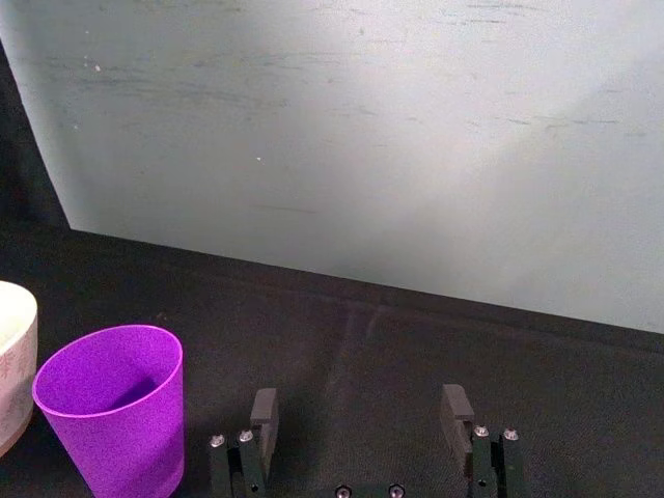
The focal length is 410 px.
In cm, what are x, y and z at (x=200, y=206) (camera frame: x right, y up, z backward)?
(-26.1, 8.6, -81.7)

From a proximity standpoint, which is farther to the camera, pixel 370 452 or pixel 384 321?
pixel 384 321

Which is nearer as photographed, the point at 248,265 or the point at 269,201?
the point at 248,265

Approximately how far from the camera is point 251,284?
415mm

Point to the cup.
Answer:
[112,410]

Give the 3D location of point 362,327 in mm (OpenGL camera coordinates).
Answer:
(28, -69, -362)

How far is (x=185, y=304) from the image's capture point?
385mm

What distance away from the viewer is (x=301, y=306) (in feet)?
1.266

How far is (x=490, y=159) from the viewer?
626 millimetres

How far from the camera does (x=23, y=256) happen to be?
0.463m

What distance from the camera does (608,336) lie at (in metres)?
0.356

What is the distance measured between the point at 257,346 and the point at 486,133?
0.475m

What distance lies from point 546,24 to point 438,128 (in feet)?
0.615

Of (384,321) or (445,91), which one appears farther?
(445,91)

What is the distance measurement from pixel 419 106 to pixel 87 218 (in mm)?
765

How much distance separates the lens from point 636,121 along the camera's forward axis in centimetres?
55.1

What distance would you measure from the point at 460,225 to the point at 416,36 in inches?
11.78

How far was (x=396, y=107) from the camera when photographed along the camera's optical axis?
63.3cm
